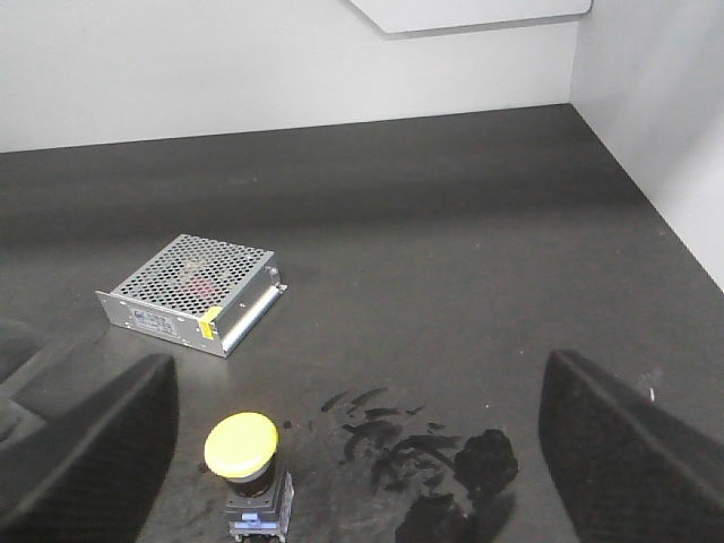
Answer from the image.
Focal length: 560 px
Quick one: the spot at x=84, y=41 nearer the lens than the spot at x=593, y=197? Yes or no? -> No
Say the depth of the spot at x=42, y=238. (Unit: centimetres) -> 65.0 cm
Is it the case that the spot at x=110, y=37 is closer to the camera than the spot at x=718, y=455? Yes or no? -> No
how far apart the spot at x=593, y=197 and the spot at x=84, y=41
(Unit: centimetres) -> 68.7 cm
How far from the spot at x=110, y=37 is the spot at x=544, y=136 (centimetres)? -> 59.7 cm
Quick check: how far is the spot at x=718, y=455 from the spot at x=529, y=109 (centimetres)? -> 79.2 cm
